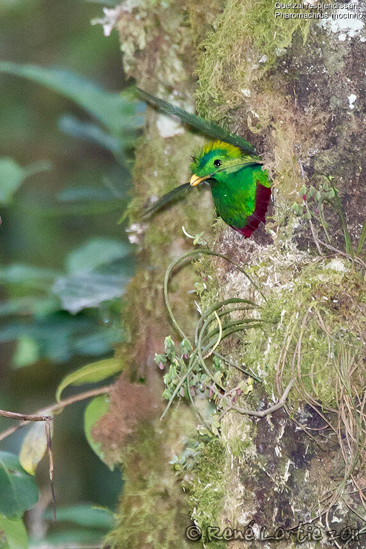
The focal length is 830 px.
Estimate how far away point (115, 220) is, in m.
1.37
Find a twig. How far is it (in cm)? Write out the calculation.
Location: (263, 411)
Endpoints: (227, 410), (287, 397)
Apparent size = √((287 - 227)² + (410 - 397)²) = 61 px
True size ≈ 7.0 cm
Depth = focal length × true size / apparent size = 830 × 7.0 / 61 = 95.2 cm
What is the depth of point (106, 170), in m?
1.37
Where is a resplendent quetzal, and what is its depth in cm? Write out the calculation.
Location: (221, 173)
Endpoints: (137, 89), (264, 221)
Apparent size = √((264 - 137)² + (221 - 89)²) = 183 px
True size ≈ 21.4 cm
Depth = focal length × true size / apparent size = 830 × 21.4 / 183 = 97.1 cm
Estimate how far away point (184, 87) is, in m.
1.14
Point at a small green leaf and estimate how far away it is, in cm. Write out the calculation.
Location: (94, 419)
Endpoints: (96, 397), (111, 470)
Apparent size = √((111 - 96)² + (470 - 397)²) = 75 px
True size ≈ 10.5 cm
Depth = focal length × true size / apparent size = 830 × 10.5 / 75 = 116.2 cm
